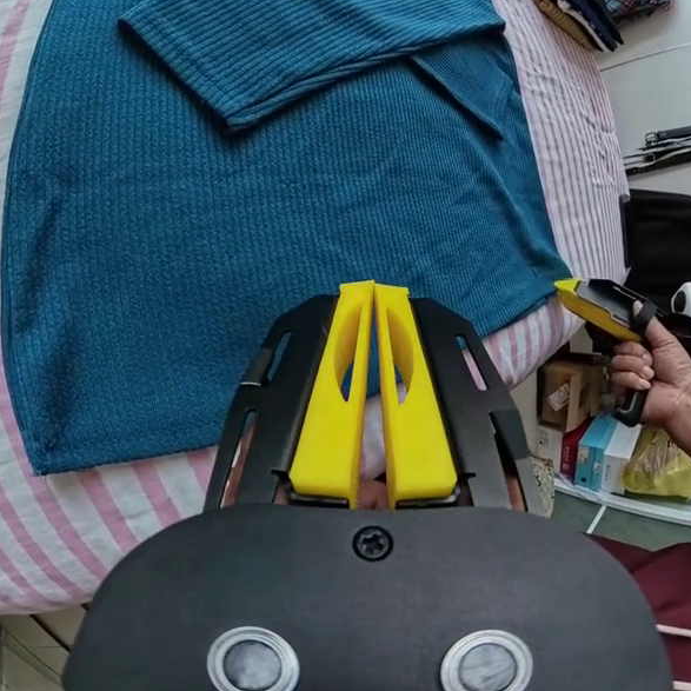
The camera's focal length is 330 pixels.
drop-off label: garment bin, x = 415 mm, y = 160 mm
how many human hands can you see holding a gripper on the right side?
There is one hand holding a gripper on the right.

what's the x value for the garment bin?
415 mm

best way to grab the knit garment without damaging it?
Pinch an edge gently, don't yank

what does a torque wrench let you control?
How tightly a fastener is turned

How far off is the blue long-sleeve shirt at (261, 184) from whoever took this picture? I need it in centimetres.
21.5

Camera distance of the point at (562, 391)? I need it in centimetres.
170.6

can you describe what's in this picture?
A black gripper with yellow fingers is in front of a teal ribbed garment laid on a striped sheet, with a hand holding a similar tool at the right and boxes on a shelf behind.

